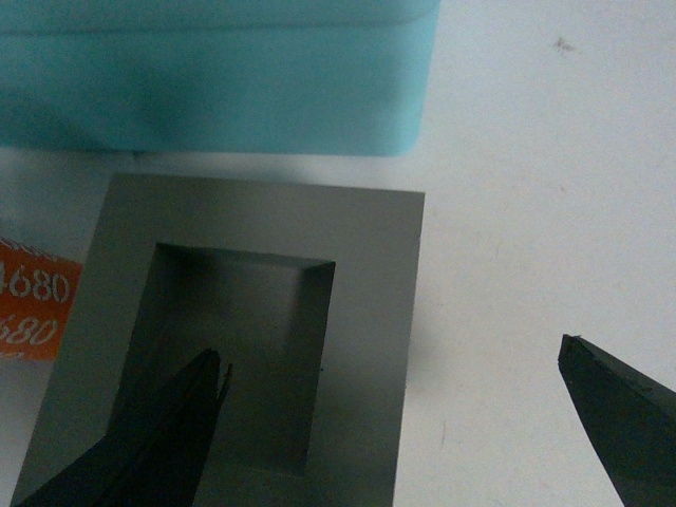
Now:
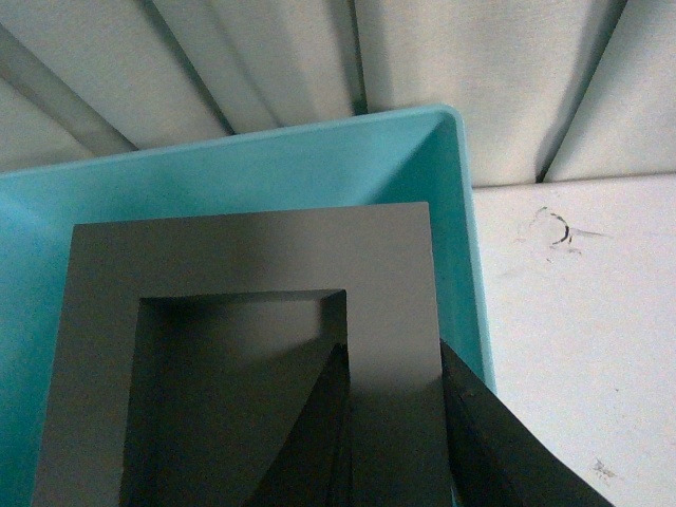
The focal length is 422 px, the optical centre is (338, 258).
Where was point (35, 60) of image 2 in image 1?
out of view
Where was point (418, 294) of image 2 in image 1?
moved
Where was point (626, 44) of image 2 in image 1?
out of view
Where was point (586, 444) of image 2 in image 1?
[545, 35]
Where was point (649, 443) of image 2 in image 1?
[611, 31]
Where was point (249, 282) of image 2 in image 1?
moved
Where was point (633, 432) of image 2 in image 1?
[597, 23]
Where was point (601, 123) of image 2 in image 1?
out of view
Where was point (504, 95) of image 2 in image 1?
out of view
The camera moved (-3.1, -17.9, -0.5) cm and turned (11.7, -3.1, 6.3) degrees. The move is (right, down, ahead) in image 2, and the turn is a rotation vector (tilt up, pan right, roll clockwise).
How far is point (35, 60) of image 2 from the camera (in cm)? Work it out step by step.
Same point in image 1: out of view, so can't triangulate
Estimated depth ≈ 22.5 cm
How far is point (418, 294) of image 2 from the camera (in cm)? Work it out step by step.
Same point in image 1: it moved, so can't triangulate
Estimated depth ≈ 9.0 cm
